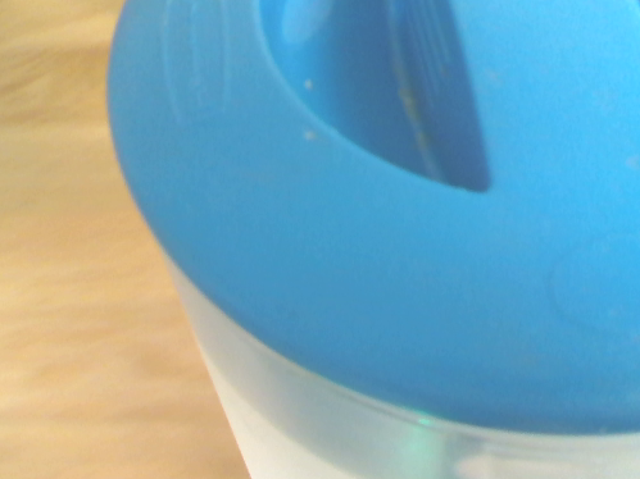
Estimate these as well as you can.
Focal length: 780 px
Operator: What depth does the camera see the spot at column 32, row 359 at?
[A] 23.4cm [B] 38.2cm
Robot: [B]
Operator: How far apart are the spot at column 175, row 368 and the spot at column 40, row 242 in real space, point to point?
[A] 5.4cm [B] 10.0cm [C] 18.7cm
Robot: [B]
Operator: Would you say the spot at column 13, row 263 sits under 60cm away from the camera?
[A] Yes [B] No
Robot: [A]
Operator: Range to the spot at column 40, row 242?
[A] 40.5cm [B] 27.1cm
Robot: [A]
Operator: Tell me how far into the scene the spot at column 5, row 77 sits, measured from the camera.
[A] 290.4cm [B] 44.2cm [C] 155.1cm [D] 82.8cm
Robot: [B]
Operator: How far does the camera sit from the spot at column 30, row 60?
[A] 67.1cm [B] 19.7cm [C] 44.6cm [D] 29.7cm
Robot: [C]
